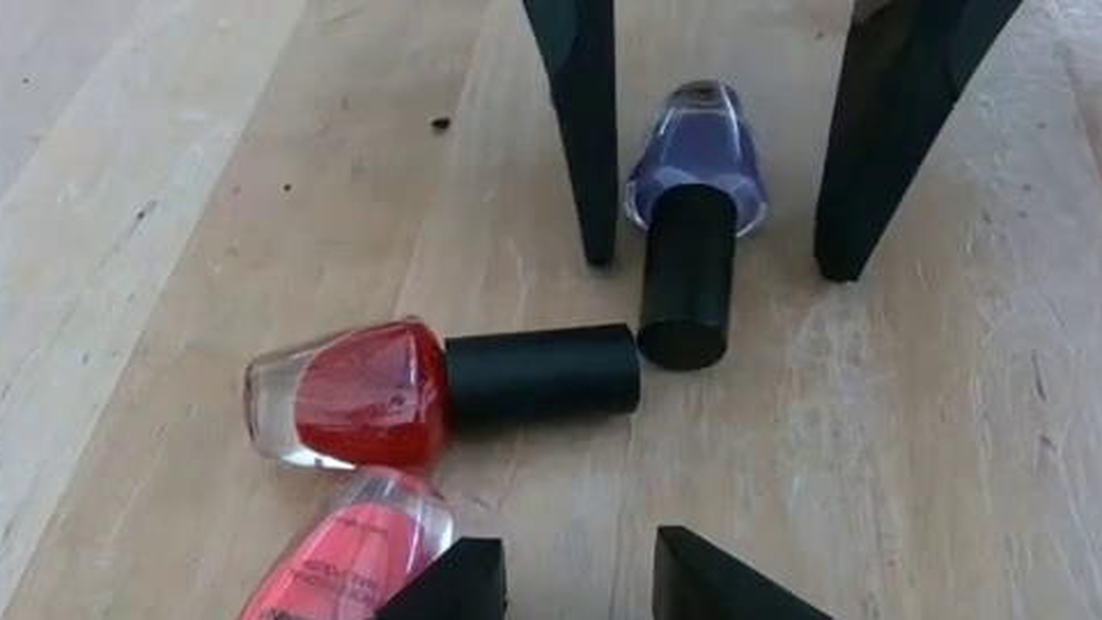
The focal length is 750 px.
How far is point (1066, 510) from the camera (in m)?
0.120
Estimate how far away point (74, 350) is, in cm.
14.2
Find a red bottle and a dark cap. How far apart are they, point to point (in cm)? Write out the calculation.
Red bottle: at (357, 400), depth: about 11.7 cm
Dark cap: at (547, 375), depth: about 12.1 cm
Offset across the image: about 3.0 cm
Depth offset = 12.1 - 11.7 = 0.4 cm
Straight-line distance = sqrt(offset across the image^2 + depth offset^2) = sqrt(3.0^2 + 0.4^2) = 3.0 cm
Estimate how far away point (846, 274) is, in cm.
14.2
